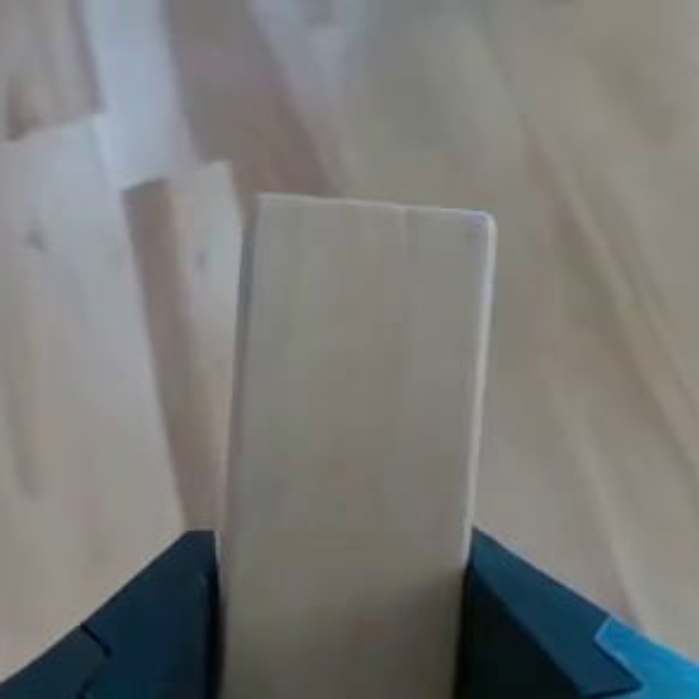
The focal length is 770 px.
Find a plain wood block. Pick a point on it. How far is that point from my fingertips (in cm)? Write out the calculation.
Where the fingertips would meet: pixel (323, 559), depth: about 10.9 cm
Plain wood block: pixel (366, 273), depth: about 8.9 cm
Forward = object depth - fingertip depth = 8.9 - 10.9 = -2.0 cm
Right of the fingertips: about 0.3 cm
Down from the fingertips: about -3.6 cm
Total distance = sqrt(forward^2 + right^2 + down^2) = sqrt((-2.0)^2 + 0.3^2 + (-3.6)^2) = 4.1 cm
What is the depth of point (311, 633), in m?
0.09
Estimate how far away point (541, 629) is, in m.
0.07
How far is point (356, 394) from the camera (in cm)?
8.9
